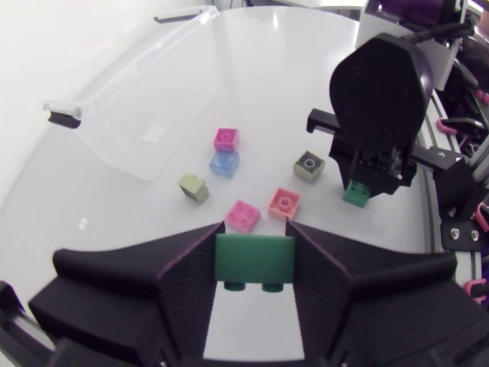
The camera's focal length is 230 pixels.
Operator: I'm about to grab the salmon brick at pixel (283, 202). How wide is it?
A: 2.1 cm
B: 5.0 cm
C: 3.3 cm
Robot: C
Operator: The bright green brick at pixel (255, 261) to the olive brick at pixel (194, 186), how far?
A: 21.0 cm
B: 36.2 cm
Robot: A
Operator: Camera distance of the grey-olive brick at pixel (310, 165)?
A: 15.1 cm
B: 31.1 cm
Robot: B
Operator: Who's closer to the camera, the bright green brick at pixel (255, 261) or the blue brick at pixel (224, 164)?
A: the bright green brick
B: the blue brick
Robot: A
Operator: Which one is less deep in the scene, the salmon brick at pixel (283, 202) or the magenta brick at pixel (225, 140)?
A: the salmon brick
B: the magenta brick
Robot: A
